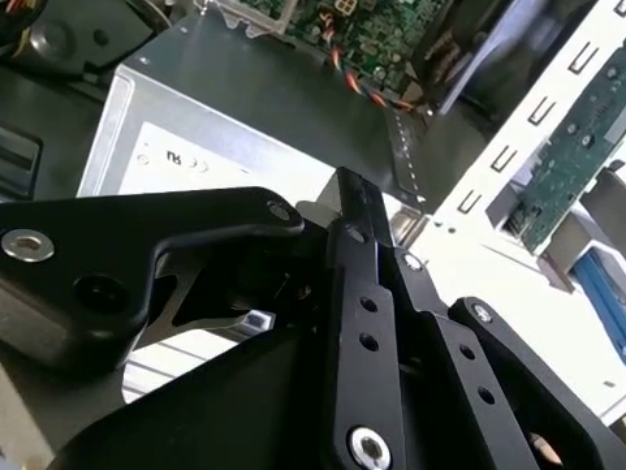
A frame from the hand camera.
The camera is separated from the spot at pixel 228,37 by 281 millimeters.
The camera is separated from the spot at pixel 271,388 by 75 millimeters.
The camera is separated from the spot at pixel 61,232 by 77 millimeters.
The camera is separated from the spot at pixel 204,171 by 221 millimeters.
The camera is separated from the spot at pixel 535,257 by 326 millimeters.
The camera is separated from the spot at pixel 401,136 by 294 millimeters.
